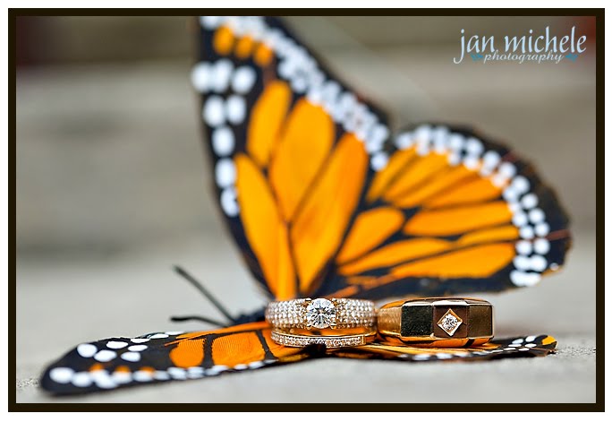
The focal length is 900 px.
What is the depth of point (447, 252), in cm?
19.7
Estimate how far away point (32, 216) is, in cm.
28.5
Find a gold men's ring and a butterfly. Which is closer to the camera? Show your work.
Gold men's ring: at (437, 322), depth ≈ 16.1 cm
Butterfly: at (335, 213), depth ≈ 20.0 cm
Depths: 16.1 < 20.0
Answer: gold men's ring
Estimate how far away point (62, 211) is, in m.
0.284
